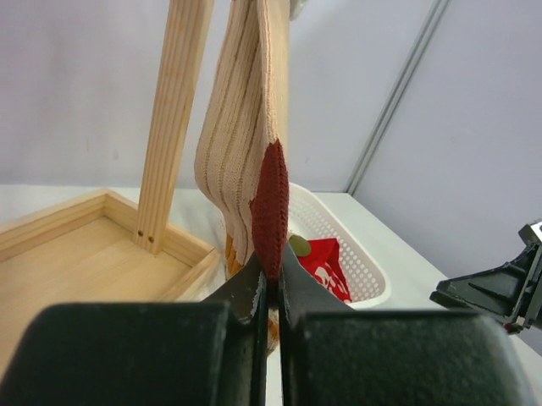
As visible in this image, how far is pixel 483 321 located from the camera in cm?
3.3

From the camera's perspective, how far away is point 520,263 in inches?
15.06

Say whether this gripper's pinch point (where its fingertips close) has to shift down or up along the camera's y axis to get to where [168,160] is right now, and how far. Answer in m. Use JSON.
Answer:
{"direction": "up", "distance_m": 0.079}

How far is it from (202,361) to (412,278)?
30.44 inches

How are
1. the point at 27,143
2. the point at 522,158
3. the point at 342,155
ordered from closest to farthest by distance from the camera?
the point at 27,143 < the point at 522,158 < the point at 342,155

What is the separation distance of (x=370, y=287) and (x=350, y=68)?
545mm

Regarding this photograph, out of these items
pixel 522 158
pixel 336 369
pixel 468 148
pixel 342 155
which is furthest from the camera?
pixel 342 155

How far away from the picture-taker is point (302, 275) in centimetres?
10.1

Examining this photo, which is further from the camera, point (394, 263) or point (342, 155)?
point (342, 155)

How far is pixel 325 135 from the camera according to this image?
90.0 cm

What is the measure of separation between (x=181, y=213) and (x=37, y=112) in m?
0.292

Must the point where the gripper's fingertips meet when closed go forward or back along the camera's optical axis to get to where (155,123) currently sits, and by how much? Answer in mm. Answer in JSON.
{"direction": "forward", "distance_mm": 284}

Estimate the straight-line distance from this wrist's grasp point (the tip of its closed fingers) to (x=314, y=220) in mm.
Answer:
557

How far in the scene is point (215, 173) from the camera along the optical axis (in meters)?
0.140

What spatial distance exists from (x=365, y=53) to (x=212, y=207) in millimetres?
532

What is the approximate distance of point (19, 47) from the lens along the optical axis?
488 mm

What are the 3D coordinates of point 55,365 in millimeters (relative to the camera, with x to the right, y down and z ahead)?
(-21, 15, 31)

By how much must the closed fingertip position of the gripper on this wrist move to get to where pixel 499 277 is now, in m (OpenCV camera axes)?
(0.266, 0.067, 0.237)

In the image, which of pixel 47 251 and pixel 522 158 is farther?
pixel 522 158

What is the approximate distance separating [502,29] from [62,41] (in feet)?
2.877

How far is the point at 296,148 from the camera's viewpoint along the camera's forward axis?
87.4 cm

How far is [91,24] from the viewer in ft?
1.690

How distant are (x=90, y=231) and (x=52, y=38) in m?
0.301

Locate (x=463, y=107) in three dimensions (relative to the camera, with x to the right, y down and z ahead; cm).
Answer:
(45.8, -23.6, 79.8)

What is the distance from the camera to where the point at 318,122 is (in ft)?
2.818

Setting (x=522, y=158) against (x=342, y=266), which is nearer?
(x=342, y=266)

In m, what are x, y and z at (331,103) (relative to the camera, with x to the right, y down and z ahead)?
(0.144, -0.259, 0.847)
